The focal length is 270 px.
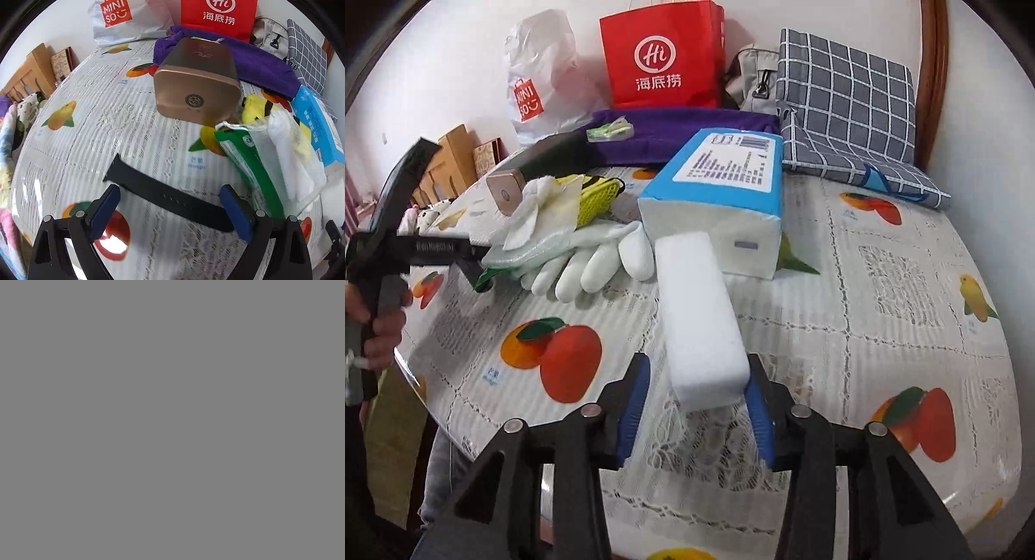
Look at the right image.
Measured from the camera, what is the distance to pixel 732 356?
0.336ft

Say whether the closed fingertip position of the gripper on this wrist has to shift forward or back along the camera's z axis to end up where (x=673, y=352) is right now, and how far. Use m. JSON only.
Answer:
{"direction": "back", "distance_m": 0.023}

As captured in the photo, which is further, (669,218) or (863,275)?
(863,275)

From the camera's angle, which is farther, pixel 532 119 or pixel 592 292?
pixel 532 119

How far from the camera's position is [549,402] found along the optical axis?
13.1 centimetres

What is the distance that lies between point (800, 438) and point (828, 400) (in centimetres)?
7.6

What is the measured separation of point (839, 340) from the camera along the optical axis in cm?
14.8

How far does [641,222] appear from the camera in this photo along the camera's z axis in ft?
0.59

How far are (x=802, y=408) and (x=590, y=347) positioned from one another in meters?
0.13

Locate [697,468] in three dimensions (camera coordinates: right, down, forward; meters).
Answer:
(0.001, 0.086, 0.110)

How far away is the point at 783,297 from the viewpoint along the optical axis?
0.564 feet

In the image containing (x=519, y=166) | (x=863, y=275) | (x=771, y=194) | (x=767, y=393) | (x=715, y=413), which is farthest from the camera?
(x=519, y=166)

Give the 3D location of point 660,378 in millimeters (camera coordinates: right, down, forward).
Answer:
(-19, 47, 142)

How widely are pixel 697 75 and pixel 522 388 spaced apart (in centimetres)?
54.5

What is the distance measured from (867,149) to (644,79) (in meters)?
0.44

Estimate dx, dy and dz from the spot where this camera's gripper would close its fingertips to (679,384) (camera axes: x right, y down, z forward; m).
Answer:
(-0.008, -0.001, -0.030)

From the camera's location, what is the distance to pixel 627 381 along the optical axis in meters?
0.09

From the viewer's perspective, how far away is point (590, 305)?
17.5cm

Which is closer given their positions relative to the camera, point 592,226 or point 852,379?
point 852,379

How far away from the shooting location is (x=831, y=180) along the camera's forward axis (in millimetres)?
280

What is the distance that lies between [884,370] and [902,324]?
4.5 centimetres

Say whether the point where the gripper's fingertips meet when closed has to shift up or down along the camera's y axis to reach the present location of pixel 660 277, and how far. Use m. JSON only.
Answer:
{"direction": "up", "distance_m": 0.044}

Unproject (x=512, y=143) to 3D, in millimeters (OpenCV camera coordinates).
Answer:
(-638, -520, 653)

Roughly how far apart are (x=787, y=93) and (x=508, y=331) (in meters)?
0.47

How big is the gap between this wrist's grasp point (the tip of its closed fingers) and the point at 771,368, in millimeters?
44

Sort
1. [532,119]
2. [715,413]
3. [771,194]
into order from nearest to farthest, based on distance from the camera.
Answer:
[715,413] < [771,194] < [532,119]

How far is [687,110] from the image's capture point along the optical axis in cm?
41.0
